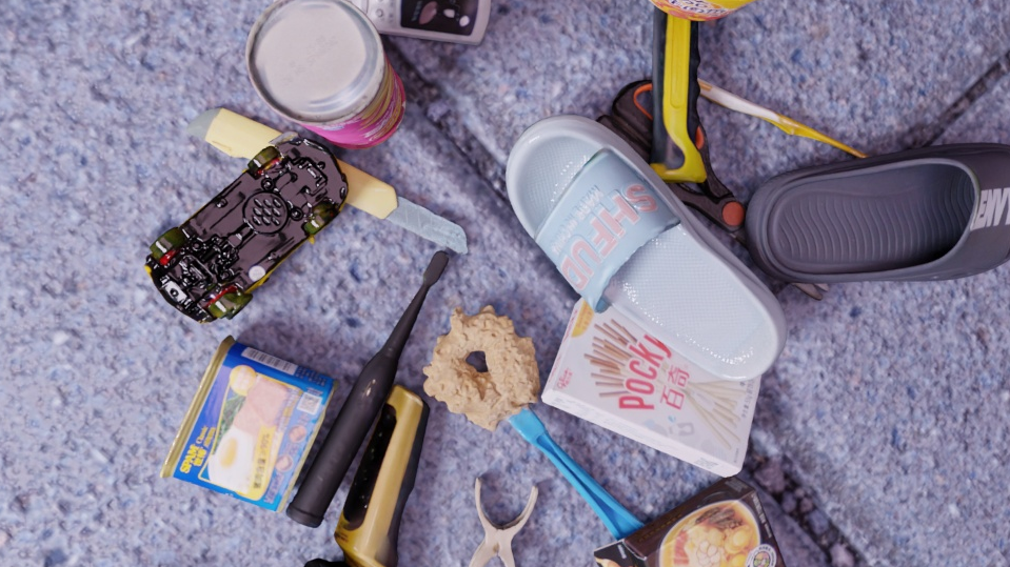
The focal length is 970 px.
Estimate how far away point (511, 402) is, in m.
0.705
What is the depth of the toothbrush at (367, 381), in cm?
69.1
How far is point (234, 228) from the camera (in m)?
0.651
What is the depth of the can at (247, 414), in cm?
67.3
